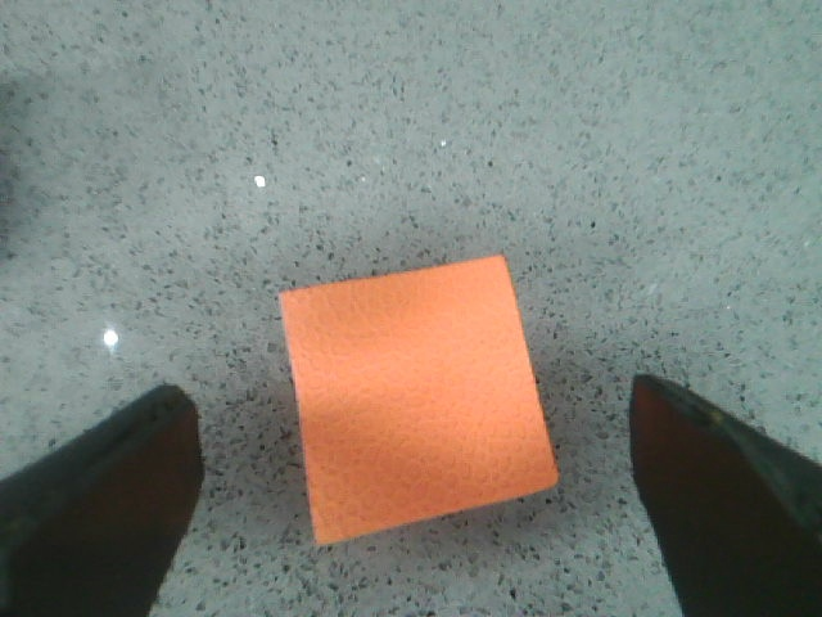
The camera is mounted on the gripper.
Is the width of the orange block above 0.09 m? no
